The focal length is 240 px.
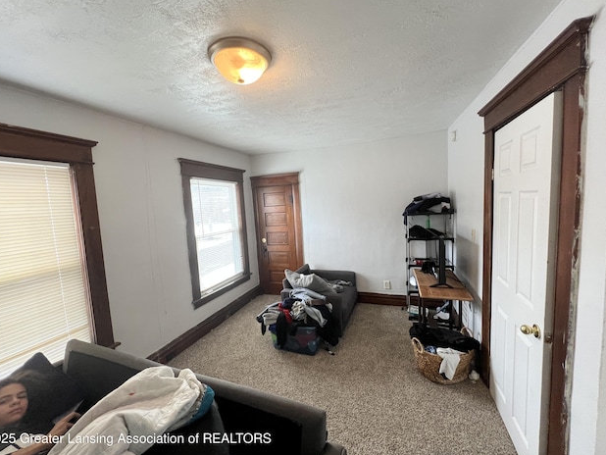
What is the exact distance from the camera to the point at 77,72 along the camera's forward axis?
140 centimetres

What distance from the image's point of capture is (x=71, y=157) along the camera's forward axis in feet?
5.85

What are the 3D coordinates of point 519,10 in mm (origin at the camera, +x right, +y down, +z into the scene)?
(986, -993, 1105)

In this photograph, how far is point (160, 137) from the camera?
2526 millimetres

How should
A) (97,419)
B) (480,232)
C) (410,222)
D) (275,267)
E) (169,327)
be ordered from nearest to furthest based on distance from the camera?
(97,419), (480,232), (169,327), (410,222), (275,267)

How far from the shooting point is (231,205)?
12.5 ft

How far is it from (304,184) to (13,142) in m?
3.01

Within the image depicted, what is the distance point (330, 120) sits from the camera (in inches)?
98.8

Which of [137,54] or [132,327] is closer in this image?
[137,54]

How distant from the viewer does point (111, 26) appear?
1052 millimetres

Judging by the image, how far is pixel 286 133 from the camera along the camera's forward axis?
2918mm

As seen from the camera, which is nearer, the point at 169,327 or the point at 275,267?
the point at 169,327

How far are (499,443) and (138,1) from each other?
2971 millimetres

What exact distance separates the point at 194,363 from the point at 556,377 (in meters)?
2.72

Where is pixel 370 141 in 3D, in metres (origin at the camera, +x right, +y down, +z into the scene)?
(0.96, -1.24, 3.47)

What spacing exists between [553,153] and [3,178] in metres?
3.06

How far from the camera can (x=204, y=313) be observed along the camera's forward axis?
305cm

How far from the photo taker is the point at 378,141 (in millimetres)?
3434

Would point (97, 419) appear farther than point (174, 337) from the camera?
No

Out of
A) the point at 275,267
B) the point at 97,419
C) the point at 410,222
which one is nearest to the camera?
the point at 97,419

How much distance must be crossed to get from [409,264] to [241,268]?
2545 millimetres

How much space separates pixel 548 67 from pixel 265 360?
2.92 m

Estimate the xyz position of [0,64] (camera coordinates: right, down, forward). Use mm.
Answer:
(-1648, -889, 1271)
